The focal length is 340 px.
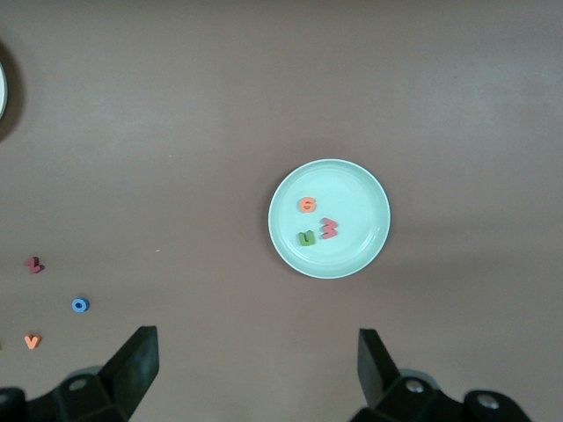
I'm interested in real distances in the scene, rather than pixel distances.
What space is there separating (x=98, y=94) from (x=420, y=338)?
27.21 inches

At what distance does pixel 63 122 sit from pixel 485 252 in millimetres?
745

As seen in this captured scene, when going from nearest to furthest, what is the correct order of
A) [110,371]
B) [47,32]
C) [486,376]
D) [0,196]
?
[110,371] → [47,32] → [0,196] → [486,376]

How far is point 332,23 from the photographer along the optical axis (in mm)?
529

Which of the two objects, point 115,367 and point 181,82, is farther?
point 181,82

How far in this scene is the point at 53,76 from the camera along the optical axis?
1.766 ft

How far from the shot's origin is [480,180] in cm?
57.1

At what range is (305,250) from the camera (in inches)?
22.88

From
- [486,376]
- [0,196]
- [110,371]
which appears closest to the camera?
[110,371]

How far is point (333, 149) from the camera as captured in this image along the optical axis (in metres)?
0.561

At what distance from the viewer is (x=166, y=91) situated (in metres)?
0.544

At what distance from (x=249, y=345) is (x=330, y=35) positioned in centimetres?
54.3

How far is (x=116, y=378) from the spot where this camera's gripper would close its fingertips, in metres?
0.068

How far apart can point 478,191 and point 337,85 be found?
0.976 ft

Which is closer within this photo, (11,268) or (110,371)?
(110,371)

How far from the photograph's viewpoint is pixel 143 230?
58.0 cm

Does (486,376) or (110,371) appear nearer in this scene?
(110,371)

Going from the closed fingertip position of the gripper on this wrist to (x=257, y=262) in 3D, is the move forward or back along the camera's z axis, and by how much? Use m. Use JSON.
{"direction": "forward", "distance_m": 0.427}

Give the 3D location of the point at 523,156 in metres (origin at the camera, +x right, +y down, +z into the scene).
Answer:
(0.403, -0.095, 0.565)

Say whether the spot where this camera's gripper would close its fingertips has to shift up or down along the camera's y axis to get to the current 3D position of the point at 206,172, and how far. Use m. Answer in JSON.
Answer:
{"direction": "up", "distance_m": 0.126}

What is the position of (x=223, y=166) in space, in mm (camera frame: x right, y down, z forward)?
(-99, -76, 564)

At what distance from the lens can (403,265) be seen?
59.4cm

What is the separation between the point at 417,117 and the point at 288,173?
0.230 metres

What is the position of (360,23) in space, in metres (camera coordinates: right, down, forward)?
(0.120, -0.297, 0.530)

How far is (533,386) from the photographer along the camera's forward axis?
631 mm

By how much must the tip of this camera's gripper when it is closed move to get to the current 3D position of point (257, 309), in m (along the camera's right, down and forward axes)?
(-0.036, 0.114, 0.441)

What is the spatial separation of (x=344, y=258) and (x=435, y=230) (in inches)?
6.50
